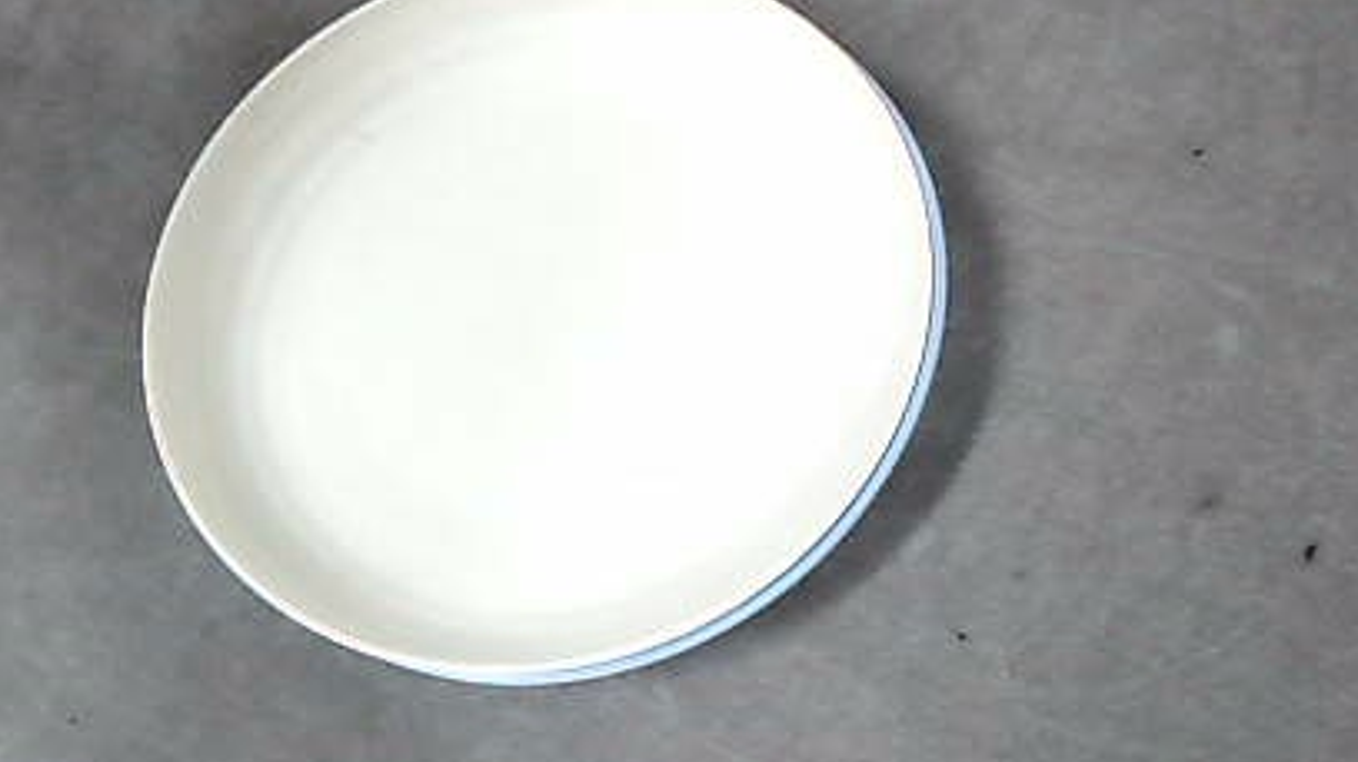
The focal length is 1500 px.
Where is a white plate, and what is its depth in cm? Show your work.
Position in the image: (537, 304)
Edge pixels: (144, 317), (943, 317)
Size in pixels = 943 - 144 = 799 px
True size ≈ 21.2 cm
Depth = focal length × true size / size in pixels = 1500 × 21.2 / 799 = 39.8 cm
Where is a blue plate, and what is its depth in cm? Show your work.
Position in the image: (920, 277)
Edge pixels: (144, 319), (943, 319)
Size in pixels = 943 - 144 = 799 px
True size ≈ 21.2 cm
Depth = focal length × true size / size in pixels = 1500 × 21.2 / 799 = 39.8 cm
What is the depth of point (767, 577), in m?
0.351
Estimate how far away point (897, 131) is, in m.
0.371
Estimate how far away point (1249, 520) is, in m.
0.346
